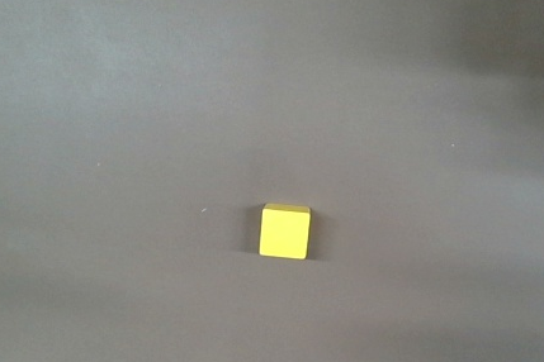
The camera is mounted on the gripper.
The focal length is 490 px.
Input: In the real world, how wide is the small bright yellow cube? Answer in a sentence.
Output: The real-world width of the small bright yellow cube is close to 4.9 centimetres.
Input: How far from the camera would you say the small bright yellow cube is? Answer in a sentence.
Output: The small bright yellow cube sits 51.2 centimetres from the camera.
